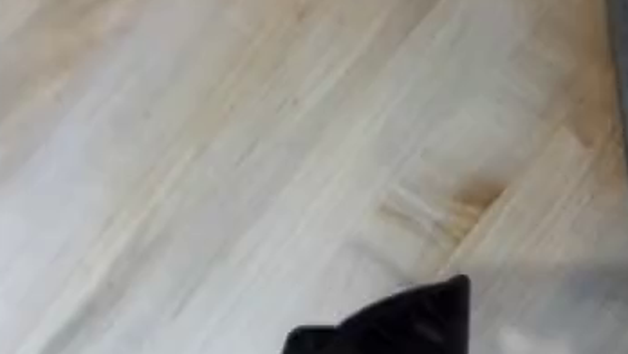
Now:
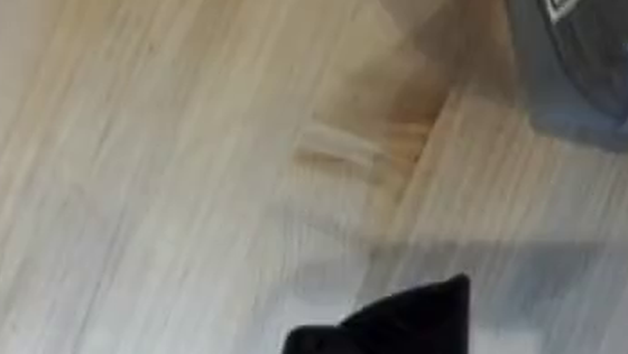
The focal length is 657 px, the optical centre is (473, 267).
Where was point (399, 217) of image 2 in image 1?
[441, 273]
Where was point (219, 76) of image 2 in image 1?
[338, 133]
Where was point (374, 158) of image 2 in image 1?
[434, 223]
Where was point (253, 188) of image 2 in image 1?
[341, 223]
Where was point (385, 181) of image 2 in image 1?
[438, 243]
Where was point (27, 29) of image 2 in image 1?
[211, 63]
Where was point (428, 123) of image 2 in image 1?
[482, 209]
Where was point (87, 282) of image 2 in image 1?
[203, 259]
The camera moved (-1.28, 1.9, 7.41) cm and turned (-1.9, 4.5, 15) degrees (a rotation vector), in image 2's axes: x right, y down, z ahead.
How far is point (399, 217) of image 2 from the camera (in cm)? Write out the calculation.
Match in image 1: (441, 273)
Lens distortion: small
Without the rotation = (441, 273) rotated by (1.9, -4.5, -15) degrees = (389, 266)
Shift in y = 266 - 217 = 49 px
Pixels from centre = 266 - 267 = -1 px
Depth = (focal length · move down - pixels from centre · move ahead) / shift = (657 · 1.9 - (-1) · 7.41) / 49 = (1248.3 - (-7.41)) / 49 = 1255.71 / 49 = 25.6 cm
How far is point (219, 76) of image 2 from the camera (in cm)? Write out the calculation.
Match in image 1: (338, 133)
Lens distortion: small
Without the rotation = (338, 133) rotated by (1.9, -4.5, -15) degrees = (249, 155)
Shift in y = 155 - 76 = 79 px
Pixels from centre = 155 - 267 = -112 px
Depth = (focal length · move down - pixels from centre · move ahead) / shift = (657 · 1.9 - (-112) · 7.41) / 79 = (1248.3 - (-829.92)) / 79 = 2078.22 / 79 = 26.3 cm
